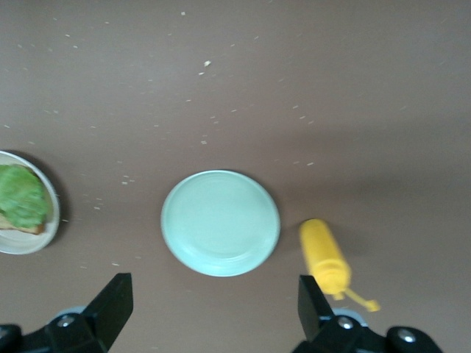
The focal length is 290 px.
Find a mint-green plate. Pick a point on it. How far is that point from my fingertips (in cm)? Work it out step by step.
Where the fingertips would meet: pixel (218, 281), depth ≈ 16.4 cm
Mint-green plate: pixel (221, 218), depth ≈ 50.2 cm
Ahead = object depth - fingertip depth = 50.2 - 16.4 = 33.8 cm
Right of the fingertips ≈ -1.6 cm
Down from the fingertips ≈ 1.2 cm
Straight-line distance = √(ahead² + right² + down²) = √(33.8² + (-1.6)² + 1.2²) = 33.9 cm
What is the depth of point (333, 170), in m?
0.47
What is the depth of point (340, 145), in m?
0.46
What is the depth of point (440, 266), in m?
0.50
